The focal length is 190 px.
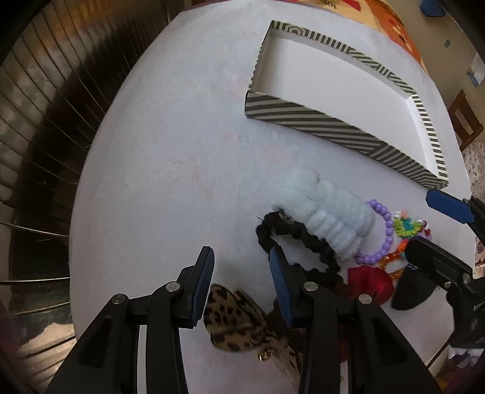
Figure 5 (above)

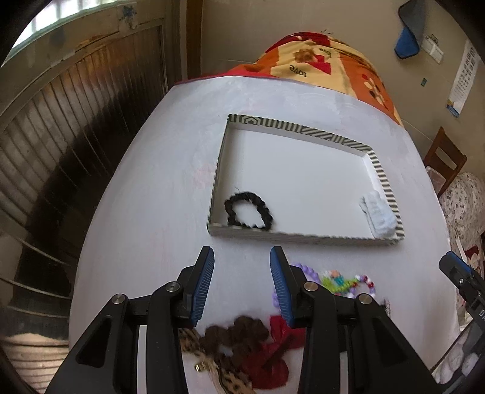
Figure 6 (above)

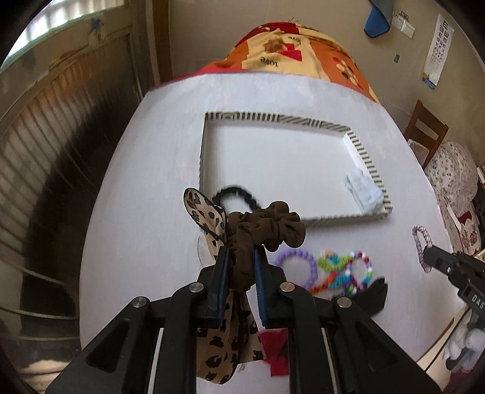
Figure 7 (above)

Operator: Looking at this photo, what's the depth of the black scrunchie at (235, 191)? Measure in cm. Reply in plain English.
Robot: Roughly 26.6cm from the viewpoint.
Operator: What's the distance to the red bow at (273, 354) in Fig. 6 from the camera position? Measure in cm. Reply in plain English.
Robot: Roughly 15.6cm.
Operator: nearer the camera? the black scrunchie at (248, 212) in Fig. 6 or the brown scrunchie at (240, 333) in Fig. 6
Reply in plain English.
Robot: Looks like the brown scrunchie.
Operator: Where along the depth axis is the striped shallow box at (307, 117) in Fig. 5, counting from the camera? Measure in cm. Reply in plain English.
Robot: About 15.3cm from the camera.
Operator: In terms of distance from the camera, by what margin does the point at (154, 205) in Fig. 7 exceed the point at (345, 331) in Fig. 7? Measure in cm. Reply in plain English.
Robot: Roughly 20.6cm farther from the camera.
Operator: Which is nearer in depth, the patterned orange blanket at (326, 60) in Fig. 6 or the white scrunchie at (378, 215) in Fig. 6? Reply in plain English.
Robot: The white scrunchie is the nearer one.
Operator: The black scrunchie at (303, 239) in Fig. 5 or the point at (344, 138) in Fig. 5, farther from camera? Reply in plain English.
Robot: The point at (344, 138) in Fig. 5 lies farther out.
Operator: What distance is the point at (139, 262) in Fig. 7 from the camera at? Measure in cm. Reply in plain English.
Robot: That's 21.1cm.
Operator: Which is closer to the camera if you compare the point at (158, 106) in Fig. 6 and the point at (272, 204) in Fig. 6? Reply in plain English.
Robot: The point at (272, 204) in Fig. 6 is nearer.
